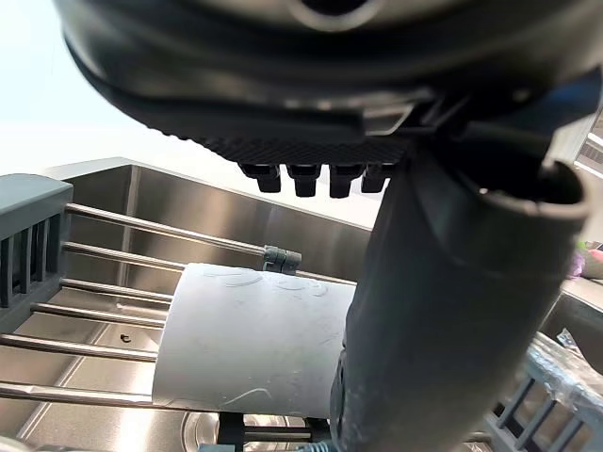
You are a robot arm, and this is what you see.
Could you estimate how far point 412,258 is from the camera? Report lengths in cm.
5.3
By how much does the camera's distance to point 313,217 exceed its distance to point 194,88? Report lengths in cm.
35.3
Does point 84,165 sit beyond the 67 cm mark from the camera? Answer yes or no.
No
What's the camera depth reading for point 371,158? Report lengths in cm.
6.4
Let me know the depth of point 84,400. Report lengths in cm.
11.3
